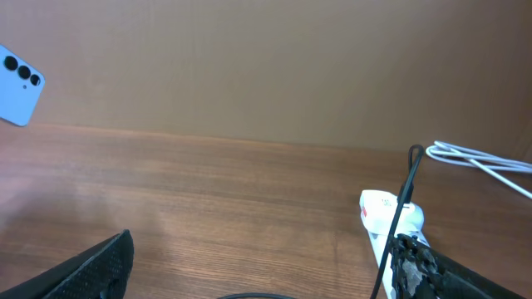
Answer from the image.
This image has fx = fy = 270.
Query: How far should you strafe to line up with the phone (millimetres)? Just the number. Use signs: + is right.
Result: -264
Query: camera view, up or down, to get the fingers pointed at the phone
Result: up
